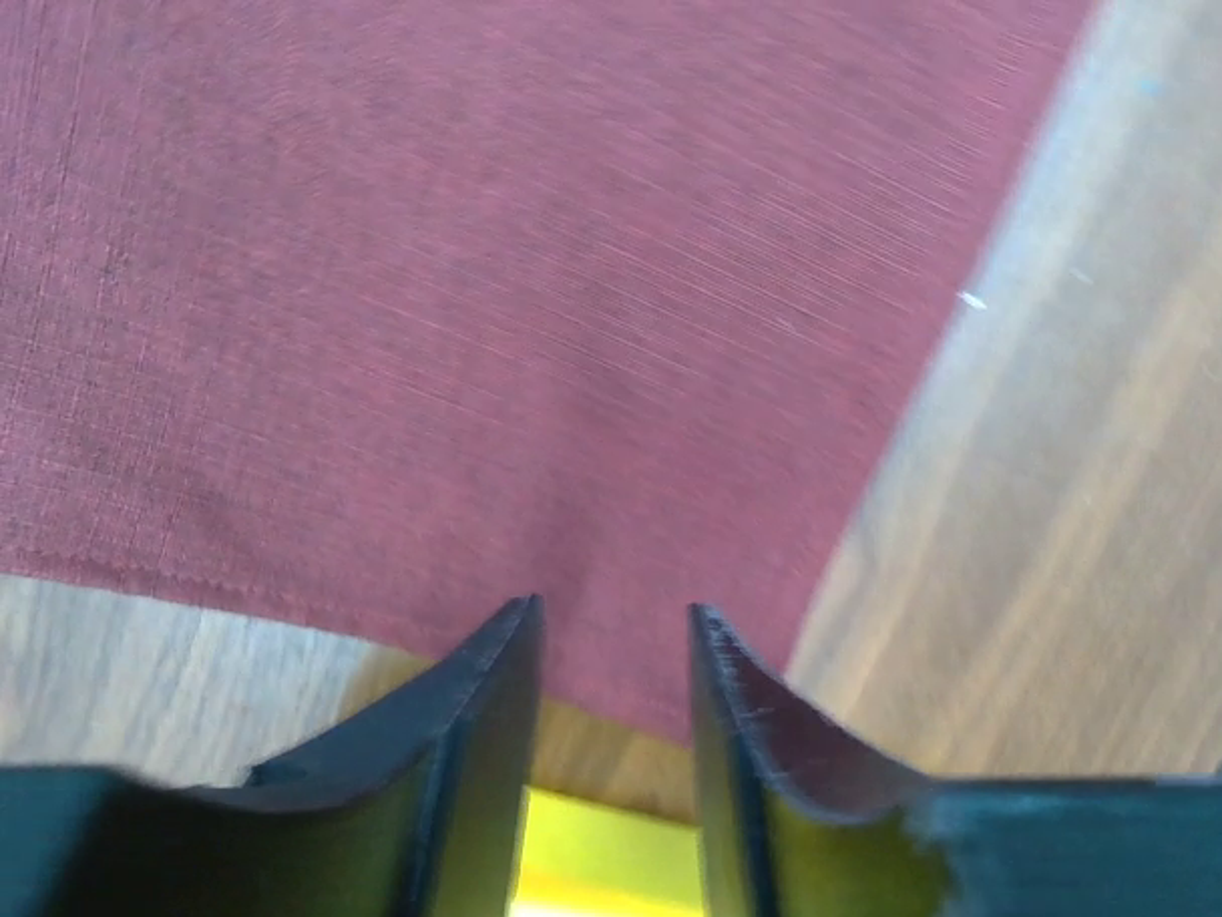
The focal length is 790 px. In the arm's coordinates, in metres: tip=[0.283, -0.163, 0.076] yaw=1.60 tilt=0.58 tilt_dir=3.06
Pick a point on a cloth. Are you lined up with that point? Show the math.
Cloth: pixel (417, 312)
Spot straight below the gripper: (605, 518)
Gap right in the picture ≈ -0.045 m
Gap up in the picture ≈ 0.054 m
Picture right, in the arm's axes = (cos(yaw), sin(yaw)) = (cos(1.60), sin(1.60)) = (-0.029, 1.000)
Picture up, in the arm's axes = (-sin(yaw), cos(yaw)) = (-1.000, -0.029)
Move = gap right · picture right + gap up · picture up = -0.045 · (-0.029, 1.000) + 0.054 · (-1.000, -0.029) = (-0.053, -0.047) m
New position = tip + move = (0.283, -0.163) + (-0.053, -0.047) = (0.230, -0.210) m
Length of the move = √((-0.053)² + (-0.047)²) = 0.071 m
Lined up (within 0.02 m)? 0.071 ≥ 0.02, so no
